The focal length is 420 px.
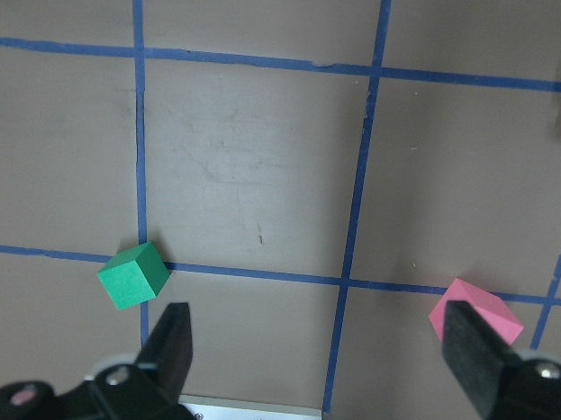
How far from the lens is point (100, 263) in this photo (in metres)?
0.51

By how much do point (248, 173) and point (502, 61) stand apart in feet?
0.93

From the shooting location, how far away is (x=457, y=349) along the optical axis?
131mm

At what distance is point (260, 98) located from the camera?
0.44 meters

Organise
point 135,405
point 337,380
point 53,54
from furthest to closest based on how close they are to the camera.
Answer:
point 337,380 → point 53,54 → point 135,405

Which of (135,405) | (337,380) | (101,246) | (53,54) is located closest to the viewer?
(135,405)

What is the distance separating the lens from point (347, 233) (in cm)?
48.1

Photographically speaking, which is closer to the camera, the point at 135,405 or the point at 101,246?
the point at 135,405

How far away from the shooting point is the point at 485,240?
47.2 cm

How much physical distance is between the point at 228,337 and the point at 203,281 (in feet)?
0.28

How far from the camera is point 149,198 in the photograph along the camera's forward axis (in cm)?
48.3

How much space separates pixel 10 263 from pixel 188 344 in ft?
1.59

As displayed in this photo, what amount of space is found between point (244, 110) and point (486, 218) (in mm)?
291

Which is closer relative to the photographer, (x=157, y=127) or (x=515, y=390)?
(x=515, y=390)

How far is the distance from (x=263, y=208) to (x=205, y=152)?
3.49 inches

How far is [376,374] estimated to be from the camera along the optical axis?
541 millimetres

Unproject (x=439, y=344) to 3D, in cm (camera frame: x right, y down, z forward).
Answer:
(19.8, 16.8, 52.1)

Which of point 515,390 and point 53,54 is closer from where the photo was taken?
point 515,390

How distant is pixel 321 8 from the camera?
0.41 meters

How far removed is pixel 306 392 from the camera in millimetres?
557

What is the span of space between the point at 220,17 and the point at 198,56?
0.04 metres

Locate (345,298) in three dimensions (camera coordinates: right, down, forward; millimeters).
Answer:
(78, 106, 508)

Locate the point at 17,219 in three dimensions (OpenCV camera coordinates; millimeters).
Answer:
(-311, 12, 501)
